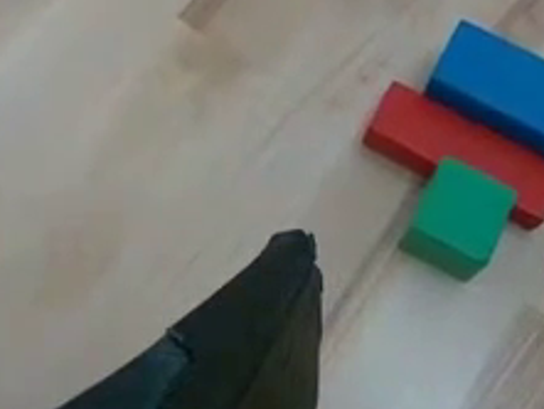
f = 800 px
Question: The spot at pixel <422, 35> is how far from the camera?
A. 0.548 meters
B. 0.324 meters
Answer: B.

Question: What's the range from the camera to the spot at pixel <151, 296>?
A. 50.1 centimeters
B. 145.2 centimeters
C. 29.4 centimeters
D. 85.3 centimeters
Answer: C.

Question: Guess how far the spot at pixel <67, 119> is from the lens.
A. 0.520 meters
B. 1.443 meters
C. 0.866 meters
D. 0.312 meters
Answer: D.

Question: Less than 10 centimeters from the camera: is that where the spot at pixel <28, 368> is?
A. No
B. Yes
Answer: A.

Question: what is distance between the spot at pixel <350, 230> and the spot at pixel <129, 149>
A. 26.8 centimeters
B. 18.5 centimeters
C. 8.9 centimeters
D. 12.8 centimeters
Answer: C.

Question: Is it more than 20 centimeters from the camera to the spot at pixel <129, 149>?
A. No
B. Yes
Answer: B.

